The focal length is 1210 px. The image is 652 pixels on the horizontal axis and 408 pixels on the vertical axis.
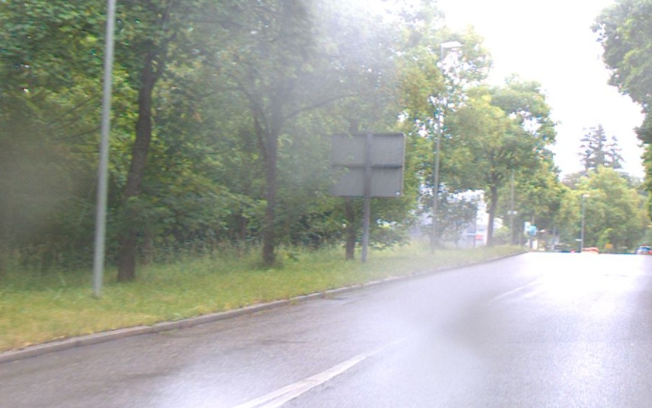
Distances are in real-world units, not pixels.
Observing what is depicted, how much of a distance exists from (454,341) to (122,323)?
14.5ft

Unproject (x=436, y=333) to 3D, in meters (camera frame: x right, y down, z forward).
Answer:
(1.52, 1.71, 16.74)

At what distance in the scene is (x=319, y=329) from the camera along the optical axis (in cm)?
1744

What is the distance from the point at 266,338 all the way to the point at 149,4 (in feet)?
28.7

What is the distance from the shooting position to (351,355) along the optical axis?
13.6m

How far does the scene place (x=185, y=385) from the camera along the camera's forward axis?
11.1 m

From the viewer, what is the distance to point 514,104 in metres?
74.6

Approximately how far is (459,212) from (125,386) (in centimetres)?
5372

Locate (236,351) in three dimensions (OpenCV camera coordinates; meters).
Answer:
(-1.05, 1.65, 14.30)

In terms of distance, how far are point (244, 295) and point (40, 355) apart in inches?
344

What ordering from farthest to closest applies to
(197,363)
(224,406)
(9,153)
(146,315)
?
1. (9,153)
2. (146,315)
3. (197,363)
4. (224,406)

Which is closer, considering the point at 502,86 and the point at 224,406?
the point at 224,406

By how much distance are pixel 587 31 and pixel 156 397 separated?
28.4 metres

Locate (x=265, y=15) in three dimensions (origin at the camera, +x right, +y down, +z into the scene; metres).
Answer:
(-1.35, -3.99, 26.90)

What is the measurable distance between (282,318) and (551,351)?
6.37 m

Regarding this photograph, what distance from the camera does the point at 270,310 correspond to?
21.8m

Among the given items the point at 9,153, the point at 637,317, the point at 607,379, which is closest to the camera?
the point at 607,379

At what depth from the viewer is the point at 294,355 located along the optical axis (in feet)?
46.4

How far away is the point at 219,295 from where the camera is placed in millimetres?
21812

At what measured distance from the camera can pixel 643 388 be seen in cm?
1112

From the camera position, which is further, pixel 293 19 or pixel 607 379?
pixel 293 19

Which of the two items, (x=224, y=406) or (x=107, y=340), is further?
(x=107, y=340)

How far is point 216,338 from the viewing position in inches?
625
